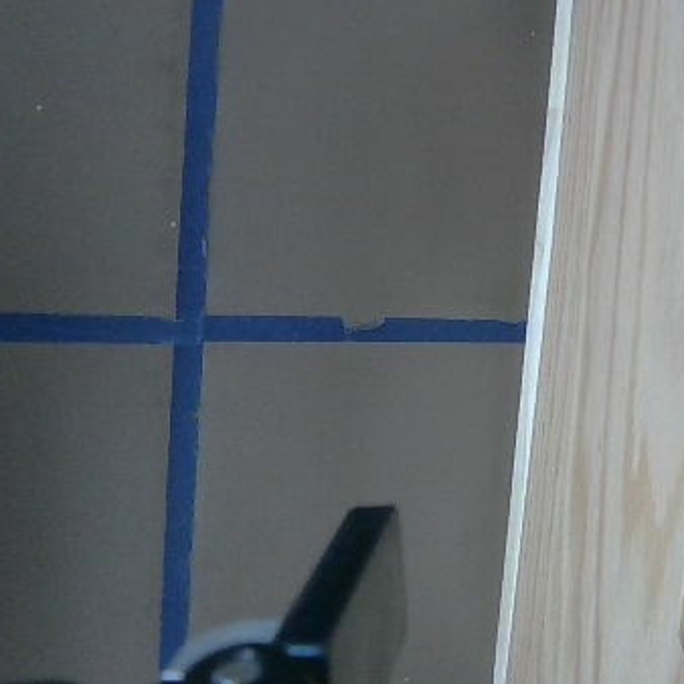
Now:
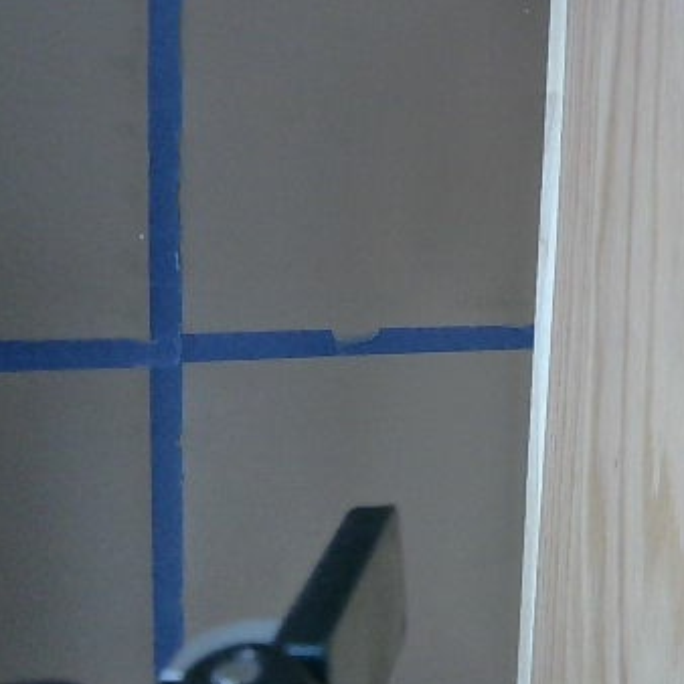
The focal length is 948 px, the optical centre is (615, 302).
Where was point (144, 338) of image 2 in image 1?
[169, 317]
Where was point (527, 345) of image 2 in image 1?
[519, 338]
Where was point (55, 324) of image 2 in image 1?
[90, 301]
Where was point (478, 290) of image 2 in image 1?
[477, 287]
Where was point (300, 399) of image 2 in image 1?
[309, 381]
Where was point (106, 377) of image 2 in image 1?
[133, 352]
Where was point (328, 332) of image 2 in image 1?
[338, 319]
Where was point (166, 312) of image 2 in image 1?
[191, 294]
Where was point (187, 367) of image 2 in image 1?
[207, 346]
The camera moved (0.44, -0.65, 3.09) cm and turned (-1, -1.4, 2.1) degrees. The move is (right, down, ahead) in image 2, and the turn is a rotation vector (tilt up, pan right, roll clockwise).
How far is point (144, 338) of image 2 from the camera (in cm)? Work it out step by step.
Same point in image 1: (169, 317)
Lens distortion: small
With the camera's turn undone = (169, 317) rotated by (1, 1.4, -2.1) degrees = (198, 316)
Parallax in x = 198 - 144 = 54 px
Pixels from centre = 198 - 615 = -417 px
Depth = (focal length × move right - pixels from centre × move ahead) / parallax = (948 × 0.44 - (-417) × 3.09) / 54 = (417.12 - (-1288.53)) / 54 = 1705.65 / 54 = 31.6 cm
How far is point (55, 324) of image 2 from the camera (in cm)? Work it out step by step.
Same point in image 1: (90, 301)
Lens distortion: small
With the camera's turn undone = (90, 301) rotated by (1, 1.4, -2.1) degrees = (120, 303)
Parallax in x = 120 - 55 = 65 px
Pixels from centre = 120 - 615 = -495 px
Depth = (focal length × move right - pixels from centre × move ahead) / parallax = (948 × 0.44 - (-495) × 3.09) / 65 = (417.12 - (-1529.55)) / 65 = 1946.67 / 65 = 29.9 cm
